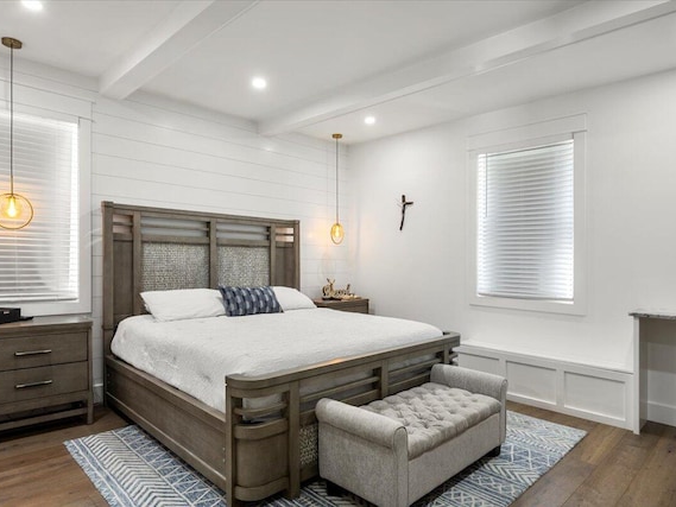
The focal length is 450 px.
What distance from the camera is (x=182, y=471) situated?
2.69 meters

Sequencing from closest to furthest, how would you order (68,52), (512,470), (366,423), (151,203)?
(366,423), (512,470), (68,52), (151,203)

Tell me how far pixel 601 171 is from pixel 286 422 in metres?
3.43

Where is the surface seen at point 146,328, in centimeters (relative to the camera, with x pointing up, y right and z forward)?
(-56, -144, 339)

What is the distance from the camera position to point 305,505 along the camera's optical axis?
2.37 meters

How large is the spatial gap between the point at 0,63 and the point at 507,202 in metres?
4.59

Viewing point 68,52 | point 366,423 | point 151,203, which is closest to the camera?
point 366,423

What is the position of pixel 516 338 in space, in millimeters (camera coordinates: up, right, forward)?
(-840, 1748, 4510)

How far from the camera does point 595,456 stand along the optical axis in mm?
3050

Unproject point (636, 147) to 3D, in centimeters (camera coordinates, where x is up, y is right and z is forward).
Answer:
(88, 247, 382)

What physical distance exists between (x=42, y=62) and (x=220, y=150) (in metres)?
1.71

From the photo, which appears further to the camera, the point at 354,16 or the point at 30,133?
the point at 30,133

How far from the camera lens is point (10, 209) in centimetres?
338

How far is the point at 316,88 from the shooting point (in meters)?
4.19

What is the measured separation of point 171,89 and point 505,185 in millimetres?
3381

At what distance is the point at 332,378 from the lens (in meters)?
2.61

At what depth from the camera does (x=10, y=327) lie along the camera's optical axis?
3.08m

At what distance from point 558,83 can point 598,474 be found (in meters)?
3.06

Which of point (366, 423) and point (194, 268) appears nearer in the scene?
point (366, 423)

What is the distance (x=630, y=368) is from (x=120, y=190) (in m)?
4.54

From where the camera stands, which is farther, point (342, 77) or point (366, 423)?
point (342, 77)

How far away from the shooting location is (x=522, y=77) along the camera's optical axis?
12.6ft

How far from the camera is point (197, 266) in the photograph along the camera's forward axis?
4470 mm
